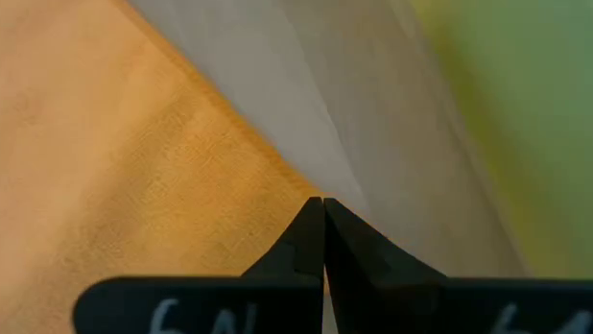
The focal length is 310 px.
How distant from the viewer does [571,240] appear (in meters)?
0.125

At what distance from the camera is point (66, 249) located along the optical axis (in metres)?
0.121

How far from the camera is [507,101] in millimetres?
132

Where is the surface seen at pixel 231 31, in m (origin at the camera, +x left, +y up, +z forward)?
(0.030, 0.063, 0.144)

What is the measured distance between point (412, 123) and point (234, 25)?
3.64 inches

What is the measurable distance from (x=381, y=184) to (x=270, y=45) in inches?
3.14

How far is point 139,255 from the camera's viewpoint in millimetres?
122

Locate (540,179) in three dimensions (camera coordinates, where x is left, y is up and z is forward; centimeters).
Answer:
(-10.1, -0.5, 12.9)

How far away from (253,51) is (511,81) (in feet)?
0.367

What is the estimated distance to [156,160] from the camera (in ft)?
0.427

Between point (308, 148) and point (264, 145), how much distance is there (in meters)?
0.019

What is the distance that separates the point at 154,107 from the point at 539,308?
0.140 meters

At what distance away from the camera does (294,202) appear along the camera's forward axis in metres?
0.128

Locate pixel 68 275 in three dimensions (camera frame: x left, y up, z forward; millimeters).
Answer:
(89, -42, 119)

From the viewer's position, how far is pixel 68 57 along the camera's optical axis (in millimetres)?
139

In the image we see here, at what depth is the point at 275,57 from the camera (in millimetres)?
142

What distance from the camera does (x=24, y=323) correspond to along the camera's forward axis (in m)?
0.115

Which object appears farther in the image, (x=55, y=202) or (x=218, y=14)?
(x=218, y=14)

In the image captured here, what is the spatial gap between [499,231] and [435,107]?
0.189ft
